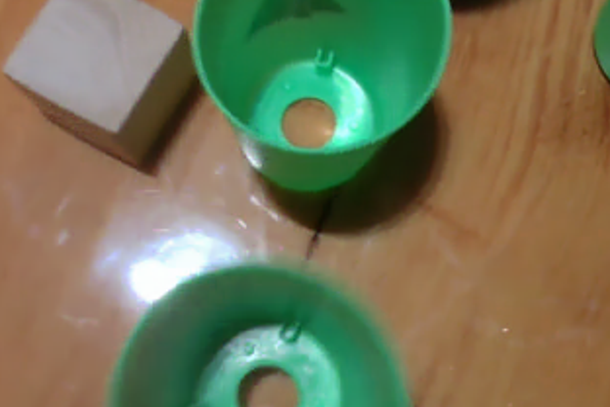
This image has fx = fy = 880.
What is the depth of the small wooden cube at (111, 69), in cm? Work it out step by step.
Real size: about 6.2 cm
Endpoints: (34, 23), (175, 107)
Size in the image = sqrt((175 - 34)^2 + (107 - 23)^2) = 164 px
Depth = focal length * real size / size in the image = 880 * 6.2 / 164 = 33.3 cm
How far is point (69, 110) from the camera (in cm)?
31.0
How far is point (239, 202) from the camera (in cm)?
35.1
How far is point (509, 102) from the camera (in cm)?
34.7
